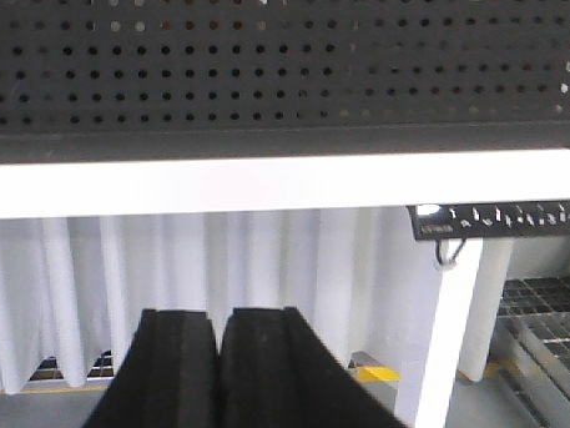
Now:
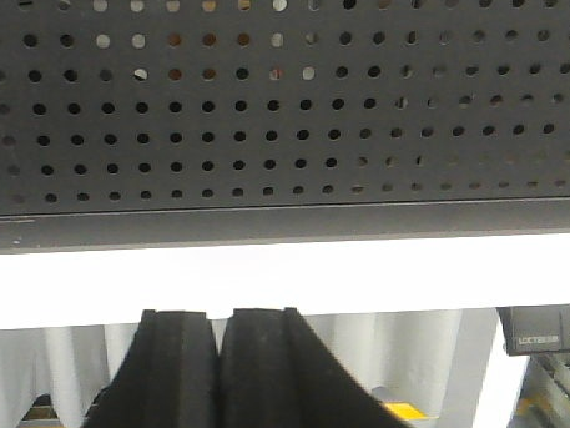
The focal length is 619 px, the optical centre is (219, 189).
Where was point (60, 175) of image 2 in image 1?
[82, 102]
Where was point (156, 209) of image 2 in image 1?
[152, 129]
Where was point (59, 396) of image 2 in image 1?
[64, 354]
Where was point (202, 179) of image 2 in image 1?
[186, 106]
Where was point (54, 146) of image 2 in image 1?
[78, 79]
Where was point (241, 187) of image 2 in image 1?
[215, 113]
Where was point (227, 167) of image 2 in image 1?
[204, 97]
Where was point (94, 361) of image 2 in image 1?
[96, 326]
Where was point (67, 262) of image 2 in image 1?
[86, 169]
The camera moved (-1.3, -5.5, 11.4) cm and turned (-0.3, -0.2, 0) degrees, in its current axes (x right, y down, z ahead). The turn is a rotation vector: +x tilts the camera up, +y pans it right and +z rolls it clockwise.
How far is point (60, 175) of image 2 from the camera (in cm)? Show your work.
Match in image 1: (82, 102)
Lens distortion: small
With the camera's turn undone = (82, 102) rotated by (0.3, 0.2, 0) degrees = (84, 99)
Parallax in y = 99 − 175 = -76 px
Pixels from centre = 99 − 189 = -90 px
Depth = (focal length × move down − pixels from centre × move ahead) ÷ parallax = (619 × (-5.5) − (-90) × 11.4) ÷ (-76) = (-3404.5 − (-1026)) ÷ (-76) = -2378.5 ÷ (-76) = 31.3 cm
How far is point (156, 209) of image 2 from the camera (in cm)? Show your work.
Match in image 1: (152, 129)
Lens distortion: small
With the camera's turn undone = (152, 129) rotated by (0.3, 0.2, 0) degrees = (154, 126)
Parallax in y = 126 − 209 = -83 px
Pixels from centre = 126 − 189 = -63 px
Depth = (focal length × move down − pixels from centre × move ahead) ÷ parallax = (619 × (-5.5) − (-63) × 11.4) ÷ (-83) = (-3404.5 − (-718.2)) ÷ (-83) = -2686.3 ÷ (-83) = 32.4 cm
